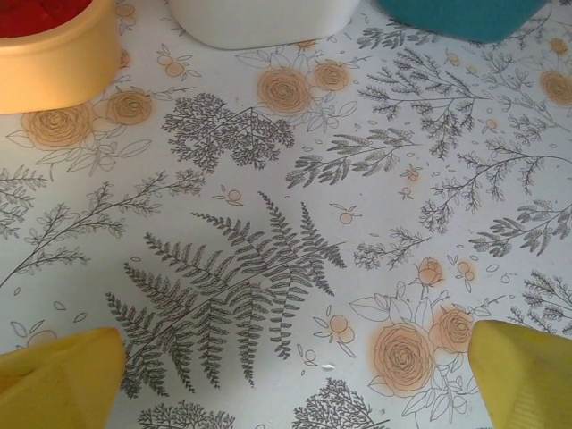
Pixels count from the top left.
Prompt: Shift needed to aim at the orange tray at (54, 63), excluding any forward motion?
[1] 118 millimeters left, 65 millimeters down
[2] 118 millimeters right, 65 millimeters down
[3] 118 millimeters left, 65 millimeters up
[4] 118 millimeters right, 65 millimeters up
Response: 3

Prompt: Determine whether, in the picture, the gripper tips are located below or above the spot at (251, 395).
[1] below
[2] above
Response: 2

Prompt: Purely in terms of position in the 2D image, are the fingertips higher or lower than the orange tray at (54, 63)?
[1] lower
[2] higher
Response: 1

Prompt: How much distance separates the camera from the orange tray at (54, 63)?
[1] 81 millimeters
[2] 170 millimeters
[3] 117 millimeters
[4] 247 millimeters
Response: 2

